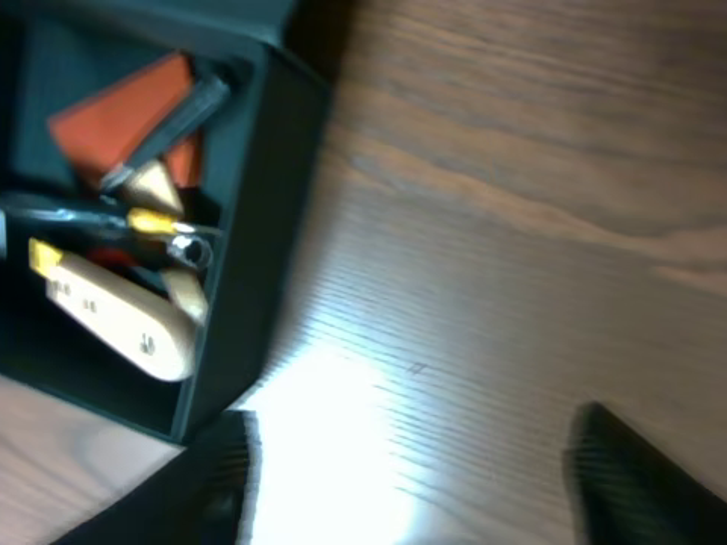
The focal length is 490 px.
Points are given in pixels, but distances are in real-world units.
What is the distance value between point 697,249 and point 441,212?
130 mm

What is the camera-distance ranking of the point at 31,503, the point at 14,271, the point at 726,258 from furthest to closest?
the point at 31,503 > the point at 14,271 > the point at 726,258

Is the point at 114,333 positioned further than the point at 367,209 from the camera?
No

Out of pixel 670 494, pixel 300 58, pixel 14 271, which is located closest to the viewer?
pixel 670 494

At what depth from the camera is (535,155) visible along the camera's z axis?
250 millimetres

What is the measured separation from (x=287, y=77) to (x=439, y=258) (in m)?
0.121

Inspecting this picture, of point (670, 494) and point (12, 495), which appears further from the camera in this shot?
point (12, 495)

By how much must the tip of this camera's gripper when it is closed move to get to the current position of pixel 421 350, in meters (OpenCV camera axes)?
(0.029, 0.010, 0.184)

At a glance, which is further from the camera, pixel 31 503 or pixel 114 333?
pixel 31 503

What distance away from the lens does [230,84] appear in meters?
0.277

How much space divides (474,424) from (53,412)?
284 millimetres

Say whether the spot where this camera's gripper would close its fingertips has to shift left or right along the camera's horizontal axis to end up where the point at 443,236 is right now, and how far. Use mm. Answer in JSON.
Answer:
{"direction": "right", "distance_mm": 40}

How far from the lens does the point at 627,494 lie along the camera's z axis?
0.215ft

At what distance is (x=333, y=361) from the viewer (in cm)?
29.2

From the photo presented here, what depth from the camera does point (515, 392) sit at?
0.884 ft

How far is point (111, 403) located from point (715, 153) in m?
0.322

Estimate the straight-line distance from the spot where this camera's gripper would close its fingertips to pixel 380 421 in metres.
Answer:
0.203

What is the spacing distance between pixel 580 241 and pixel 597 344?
5.6 centimetres

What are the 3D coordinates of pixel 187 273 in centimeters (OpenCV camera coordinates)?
(-9.9, 0.0, 28.1)

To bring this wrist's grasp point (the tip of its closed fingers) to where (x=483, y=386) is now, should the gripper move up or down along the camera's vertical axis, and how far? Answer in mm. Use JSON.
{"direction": "down", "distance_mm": 30}

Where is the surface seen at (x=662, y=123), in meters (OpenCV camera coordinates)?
(0.148, -0.074, 0.234)

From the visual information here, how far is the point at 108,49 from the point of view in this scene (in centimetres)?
29.6

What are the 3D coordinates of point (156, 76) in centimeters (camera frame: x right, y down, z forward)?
(-11.6, -11.0, 27.9)

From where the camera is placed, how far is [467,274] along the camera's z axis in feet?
0.876

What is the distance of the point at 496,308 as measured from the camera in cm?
26.6

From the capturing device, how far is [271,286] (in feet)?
0.897

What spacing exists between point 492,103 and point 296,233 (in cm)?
12.8
